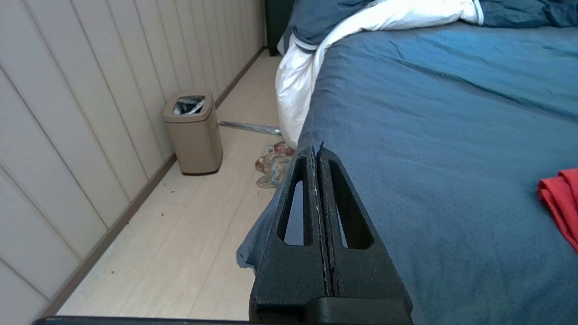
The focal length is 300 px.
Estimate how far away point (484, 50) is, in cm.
67.7
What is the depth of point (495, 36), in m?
0.76
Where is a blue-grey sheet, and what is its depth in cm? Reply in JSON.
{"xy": [442, 115], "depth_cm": 47.1}
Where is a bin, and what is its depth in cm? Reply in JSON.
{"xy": [193, 127], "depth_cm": 96.4}
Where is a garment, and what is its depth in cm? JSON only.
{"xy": [557, 188], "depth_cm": 32.5}
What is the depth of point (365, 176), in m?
0.37
